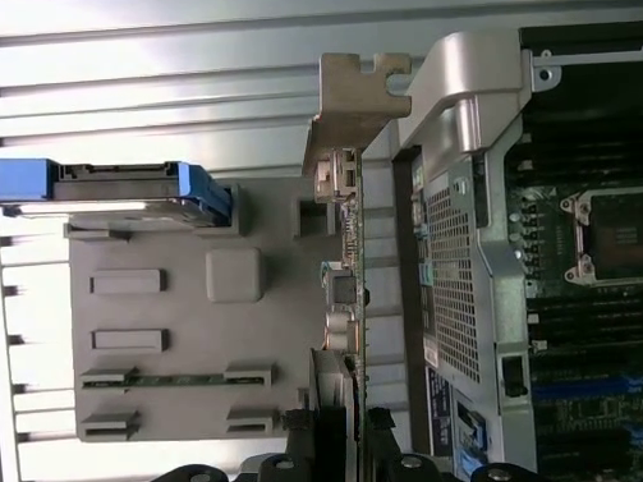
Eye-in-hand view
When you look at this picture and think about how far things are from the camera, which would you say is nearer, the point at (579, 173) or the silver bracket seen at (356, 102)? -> The silver bracket seen at (356, 102)
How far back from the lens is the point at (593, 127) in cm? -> 39.6 centimetres
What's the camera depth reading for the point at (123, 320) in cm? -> 39.5 centimetres
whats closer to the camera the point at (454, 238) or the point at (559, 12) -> The point at (454, 238)
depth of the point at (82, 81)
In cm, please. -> 41.4 centimetres
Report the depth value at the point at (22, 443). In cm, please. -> 40.0 centimetres
